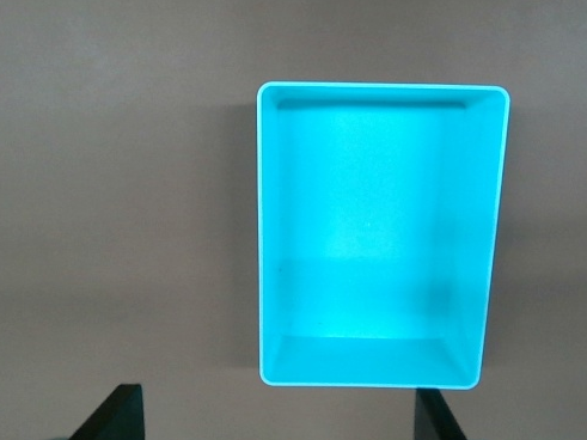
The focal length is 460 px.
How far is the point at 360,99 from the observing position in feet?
1.642

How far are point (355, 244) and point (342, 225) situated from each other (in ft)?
0.093

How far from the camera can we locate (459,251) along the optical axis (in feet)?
1.707

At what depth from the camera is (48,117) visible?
1.791ft

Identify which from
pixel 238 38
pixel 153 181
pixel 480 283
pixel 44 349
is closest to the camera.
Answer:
pixel 480 283

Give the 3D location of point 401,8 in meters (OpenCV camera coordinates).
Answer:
(0.117, -0.228, 0.498)

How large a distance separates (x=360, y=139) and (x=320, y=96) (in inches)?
2.77

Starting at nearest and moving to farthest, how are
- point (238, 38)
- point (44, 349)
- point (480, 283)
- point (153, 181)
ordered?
point (480, 283) < point (238, 38) < point (153, 181) < point (44, 349)

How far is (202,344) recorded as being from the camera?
59.3cm

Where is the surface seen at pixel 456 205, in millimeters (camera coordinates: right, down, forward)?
(187, -17, 524)

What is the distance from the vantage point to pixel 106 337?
599 millimetres

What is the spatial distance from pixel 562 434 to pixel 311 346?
36.2 centimetres

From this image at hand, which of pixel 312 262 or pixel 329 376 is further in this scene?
pixel 312 262

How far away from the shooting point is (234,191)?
1.805ft

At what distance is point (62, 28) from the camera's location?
1.721 ft

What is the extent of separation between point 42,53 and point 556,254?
641mm

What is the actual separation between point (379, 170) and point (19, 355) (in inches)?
20.46

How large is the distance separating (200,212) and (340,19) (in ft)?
0.884

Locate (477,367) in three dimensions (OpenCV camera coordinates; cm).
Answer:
(19.3, 15.5, 47.3)

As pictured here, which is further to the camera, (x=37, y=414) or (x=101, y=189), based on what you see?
(x=37, y=414)

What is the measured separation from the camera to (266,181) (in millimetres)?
465

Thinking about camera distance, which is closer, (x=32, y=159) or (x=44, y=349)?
(x=32, y=159)

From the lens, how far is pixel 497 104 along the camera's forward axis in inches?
16.76
